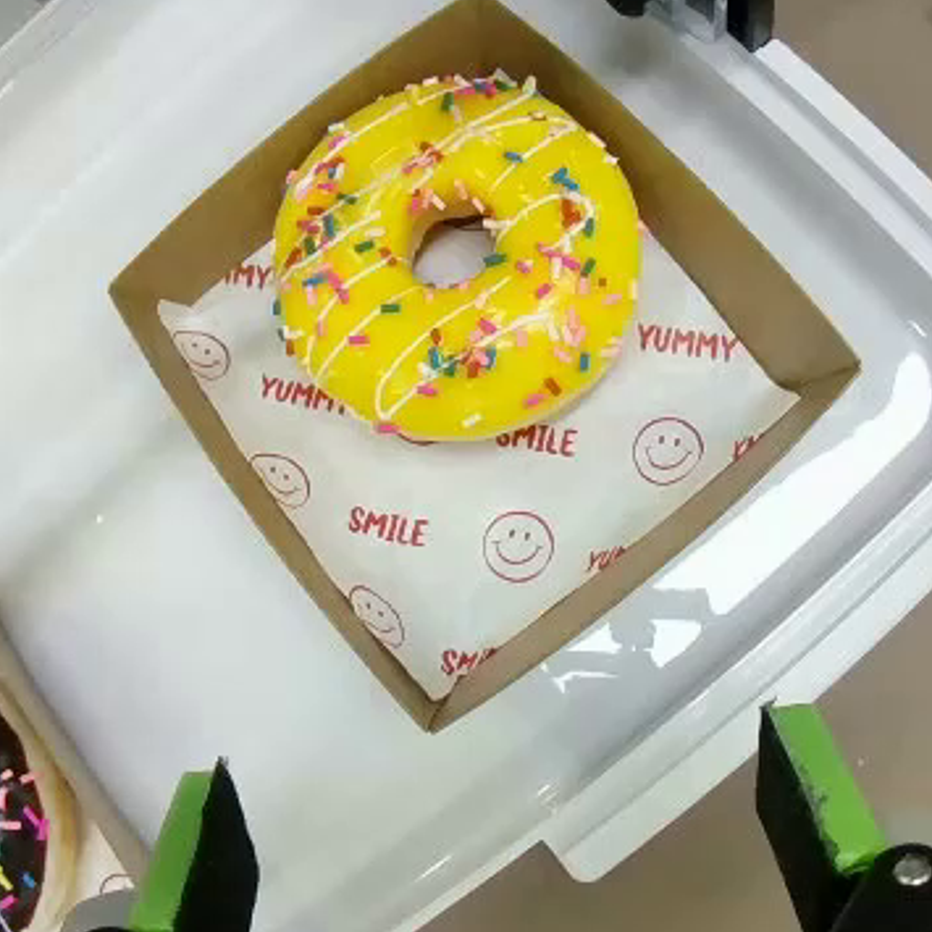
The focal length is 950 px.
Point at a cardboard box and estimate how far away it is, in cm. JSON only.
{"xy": [473, 35], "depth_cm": 24.1}
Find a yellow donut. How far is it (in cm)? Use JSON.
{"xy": [473, 360], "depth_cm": 21.3}
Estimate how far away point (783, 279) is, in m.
0.21
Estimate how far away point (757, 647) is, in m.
0.21
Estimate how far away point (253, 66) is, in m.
0.28
